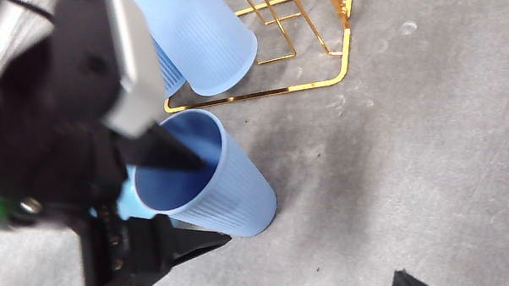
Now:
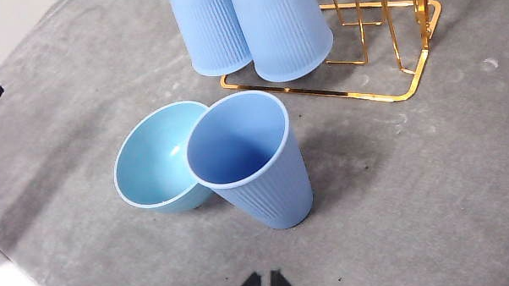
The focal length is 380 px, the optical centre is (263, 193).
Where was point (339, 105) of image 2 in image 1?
[280, 102]
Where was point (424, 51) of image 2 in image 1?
[346, 30]
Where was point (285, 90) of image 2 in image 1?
[229, 99]
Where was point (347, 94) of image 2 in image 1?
[285, 89]
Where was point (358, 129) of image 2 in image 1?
[303, 120]
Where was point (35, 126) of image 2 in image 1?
out of view
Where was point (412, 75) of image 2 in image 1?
[340, 56]
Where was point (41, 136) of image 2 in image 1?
hidden
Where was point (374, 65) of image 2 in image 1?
[304, 55]
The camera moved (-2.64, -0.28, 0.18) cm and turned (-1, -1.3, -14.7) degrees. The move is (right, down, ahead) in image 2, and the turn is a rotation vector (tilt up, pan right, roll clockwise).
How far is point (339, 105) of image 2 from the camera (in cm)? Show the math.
Same point in image 1: (280, 102)
Lens distortion: small
Corrected for the turn = (280, 102) rotated by (1, 1.3, 14.7) degrees = (312, 103)
Disparity in x = 312 − 339 = -27 px
Pixels from centre = 312 − 263 = 49 px
Depth = (focal length × move right − pixels from centre × move ahead) / disparity = (380 × (-2.64) − 49 × 0.18) / (-27) = (-1003.2 − 8.82) / (-27) = -1012.02 / (-27) = 37.5 cm
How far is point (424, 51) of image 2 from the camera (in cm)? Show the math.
Same point in image 1: (346, 30)
Lens distortion: small
Corrected for the turn = (346, 30) rotated by (1, 1.3, 14.7) degrees = (396, 49)
Disparity in x = 396 − 424 = -28 px
Pixels from centre = 396 − 263 = 133 px
Depth = (focal length × move right − pixels from centre × move ahead) / disparity = (380 × (-2.64) − 133 × 0.18) / (-28) = (-1003.2 − 23.94) / (-28) = -1027.14 / (-28) = 36.7 cm
